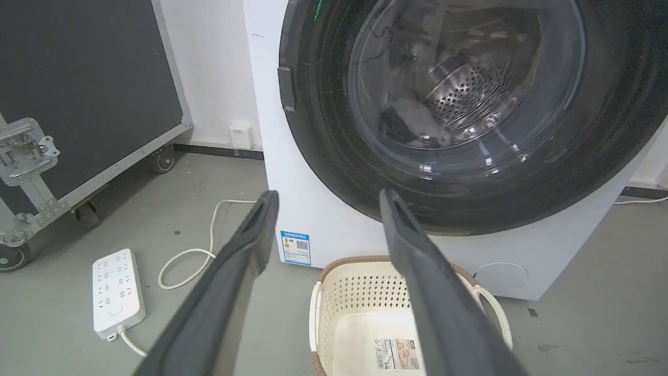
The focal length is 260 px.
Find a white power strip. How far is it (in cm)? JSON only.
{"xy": [119, 311], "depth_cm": 54.3}
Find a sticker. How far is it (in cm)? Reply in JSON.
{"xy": [295, 241], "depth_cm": 59.5}
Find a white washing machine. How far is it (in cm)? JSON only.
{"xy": [478, 105], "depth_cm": 39.8}
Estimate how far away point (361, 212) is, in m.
0.47
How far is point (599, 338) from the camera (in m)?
0.51
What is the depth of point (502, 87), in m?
0.38
